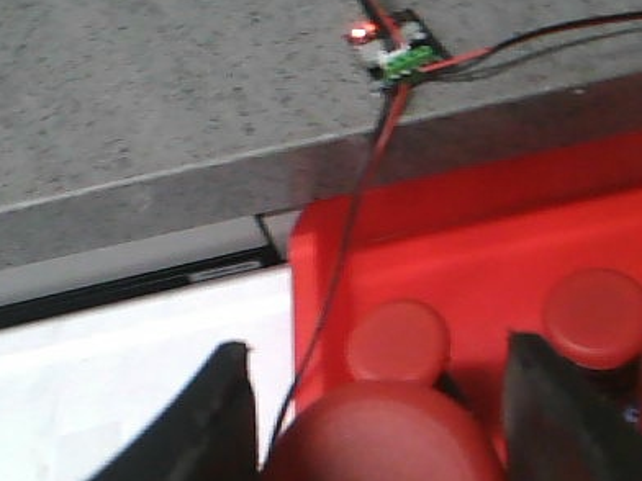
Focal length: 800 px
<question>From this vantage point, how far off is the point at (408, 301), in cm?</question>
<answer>30.4</answer>
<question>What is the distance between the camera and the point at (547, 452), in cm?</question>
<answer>9.0</answer>
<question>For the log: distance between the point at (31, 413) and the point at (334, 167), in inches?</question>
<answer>7.8</answer>
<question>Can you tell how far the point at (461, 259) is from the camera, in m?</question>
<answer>0.397</answer>
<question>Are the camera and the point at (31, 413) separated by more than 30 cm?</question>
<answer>Yep.</answer>
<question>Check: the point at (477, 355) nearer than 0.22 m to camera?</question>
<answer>Nope.</answer>
